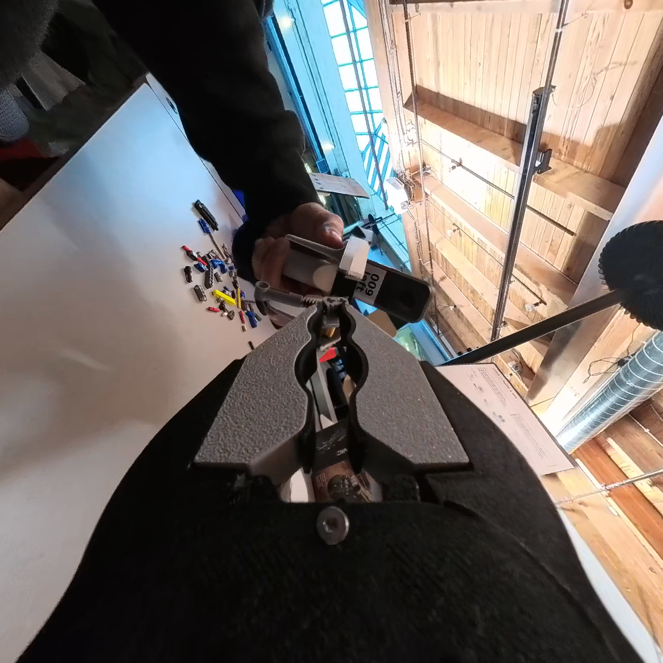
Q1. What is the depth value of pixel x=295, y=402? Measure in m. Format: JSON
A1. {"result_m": 0.08}

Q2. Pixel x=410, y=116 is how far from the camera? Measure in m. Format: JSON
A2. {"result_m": 4.87}

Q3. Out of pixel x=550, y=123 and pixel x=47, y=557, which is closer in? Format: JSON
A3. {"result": "pixel x=47, y=557"}

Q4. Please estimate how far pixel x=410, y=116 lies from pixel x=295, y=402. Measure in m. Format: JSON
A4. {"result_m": 6.26}

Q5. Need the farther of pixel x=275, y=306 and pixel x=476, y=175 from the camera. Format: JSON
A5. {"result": "pixel x=476, y=175"}

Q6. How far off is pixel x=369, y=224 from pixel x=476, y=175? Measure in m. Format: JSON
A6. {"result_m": 1.71}

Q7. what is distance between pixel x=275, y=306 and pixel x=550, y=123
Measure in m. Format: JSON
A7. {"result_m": 3.93}

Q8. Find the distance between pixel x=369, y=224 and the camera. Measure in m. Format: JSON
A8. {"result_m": 4.48}

